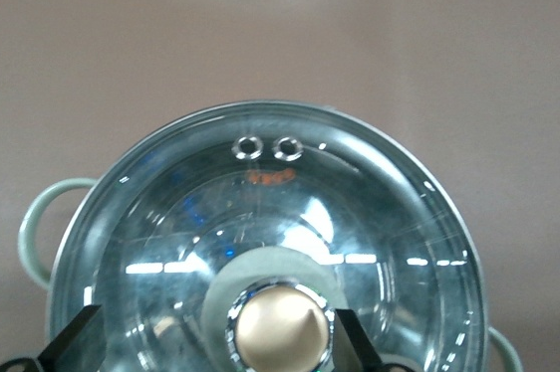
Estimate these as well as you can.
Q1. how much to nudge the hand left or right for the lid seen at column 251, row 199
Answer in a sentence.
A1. The lateral move that lines the hand up with the lid seen at column 251, row 199 is 1.4 centimeters to the right.

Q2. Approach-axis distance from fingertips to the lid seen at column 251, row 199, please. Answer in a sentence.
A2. The along-axis distance from the fingertips to the lid seen at column 251, row 199 works out to 5.8 centimeters.

